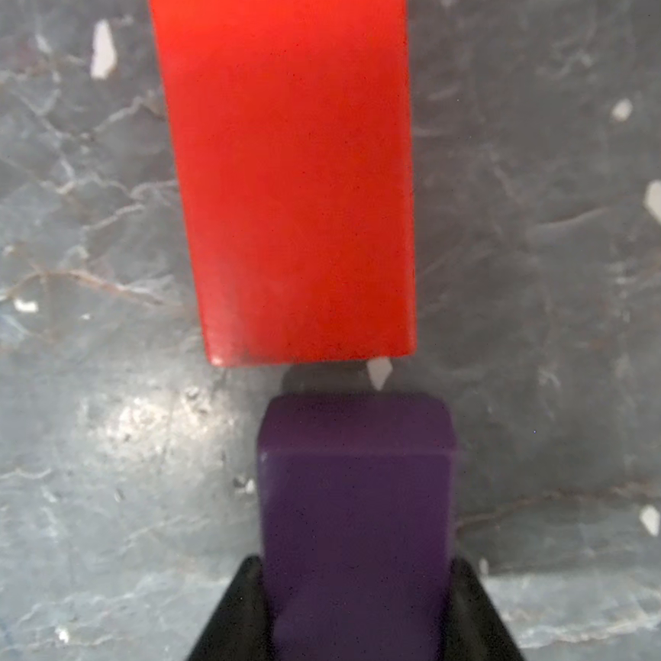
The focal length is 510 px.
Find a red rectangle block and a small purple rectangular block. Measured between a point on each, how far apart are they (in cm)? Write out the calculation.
Red rectangle block: pixel (327, 262), depth ≈ 6.7 cm
Small purple rectangular block: pixel (357, 456), depth ≈ 7.5 cm
Offset across the image ≈ 2.6 cm
Depth offset = 7.5 - 6.7 = 0.8 cm
Straight-line distance = √(offset across the image² + depth offset²) = √(2.6² + 0.8²) = 2.7 cm
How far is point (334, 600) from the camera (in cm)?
8.0
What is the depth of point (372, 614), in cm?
8.1
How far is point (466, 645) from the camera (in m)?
0.07
